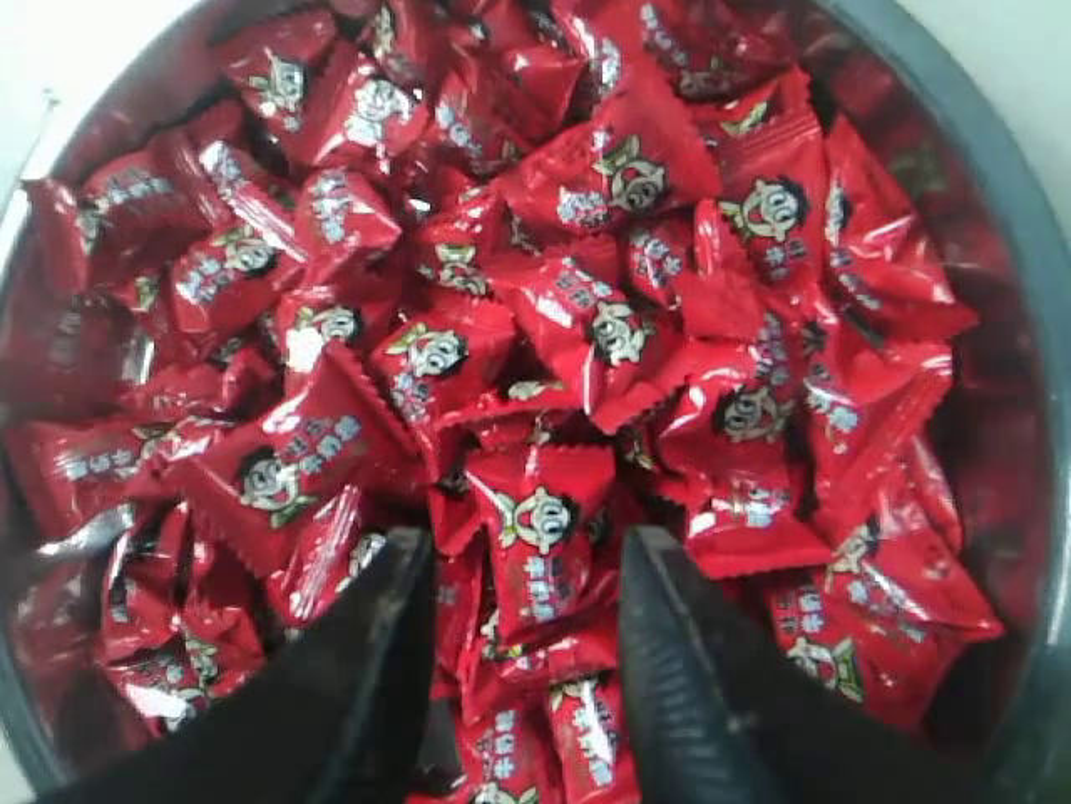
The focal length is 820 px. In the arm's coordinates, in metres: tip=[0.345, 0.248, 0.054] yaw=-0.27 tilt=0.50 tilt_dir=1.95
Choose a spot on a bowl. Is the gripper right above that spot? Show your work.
Bowl: at (1001, 427)
Going straight down, the gripper lands at: (599, 537)
Offset right in the picture ≈ 0.070 m
Offset up in the picture ≈ 0.025 m
Picture right, in the arm's axes = (cos(yaw), sin(yaw)) = (cos(-0.27), sin(-0.27)) = (0.964, -0.267)
Picture up, in the arm's axes = (-sin(yaw), cos(yaw)) = (0.267, 0.964)
Move = offset right × picture right + offset up × picture up = 0.070 × (0.964, -0.267) + 0.025 × (0.267, 0.964) = (0.074, 0.005) m
New position = tip + move = (0.345, 0.248) + (0.074, 0.005) = (0.419, 0.253) m
Distance to move = √(0.074² + 0.005²) = 0.074 m
Lined up (within 0.02 m)? 0.074 ≥ 0.02, so no
